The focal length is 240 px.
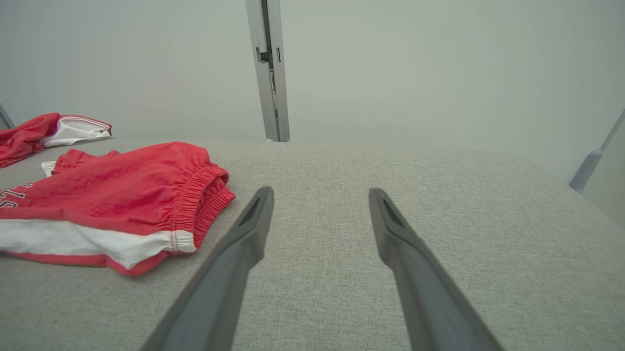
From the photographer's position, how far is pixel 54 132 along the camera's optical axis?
1.557 ft

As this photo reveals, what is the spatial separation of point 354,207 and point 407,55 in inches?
20.25

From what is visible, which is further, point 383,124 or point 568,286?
point 383,124

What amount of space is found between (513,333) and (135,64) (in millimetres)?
938

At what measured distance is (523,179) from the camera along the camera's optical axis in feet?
1.103

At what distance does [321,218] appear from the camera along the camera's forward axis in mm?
260

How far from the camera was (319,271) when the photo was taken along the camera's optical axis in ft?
0.684

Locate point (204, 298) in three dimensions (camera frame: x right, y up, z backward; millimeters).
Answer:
(-27, -32, -60)

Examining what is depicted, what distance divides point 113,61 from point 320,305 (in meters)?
0.877

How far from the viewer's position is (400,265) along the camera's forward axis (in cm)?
7.4

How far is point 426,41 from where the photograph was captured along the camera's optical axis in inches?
23.06

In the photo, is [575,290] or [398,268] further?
[575,290]

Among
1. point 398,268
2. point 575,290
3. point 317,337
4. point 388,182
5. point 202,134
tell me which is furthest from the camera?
point 202,134

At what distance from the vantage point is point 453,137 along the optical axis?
70.7 cm

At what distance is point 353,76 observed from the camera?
64.6cm

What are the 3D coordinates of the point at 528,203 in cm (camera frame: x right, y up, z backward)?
(26.6, -3.5, -28.7)

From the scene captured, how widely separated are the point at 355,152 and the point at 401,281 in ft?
1.098

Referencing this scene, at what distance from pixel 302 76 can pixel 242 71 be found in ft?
0.552

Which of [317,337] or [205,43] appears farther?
[205,43]

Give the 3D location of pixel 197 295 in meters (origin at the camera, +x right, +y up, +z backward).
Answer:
(-0.029, -0.031, -0.060)

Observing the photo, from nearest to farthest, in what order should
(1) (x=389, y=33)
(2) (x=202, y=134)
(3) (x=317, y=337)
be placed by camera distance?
(3) (x=317, y=337)
(1) (x=389, y=33)
(2) (x=202, y=134)

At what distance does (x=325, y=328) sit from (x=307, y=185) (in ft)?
0.562

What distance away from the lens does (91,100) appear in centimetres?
75.0
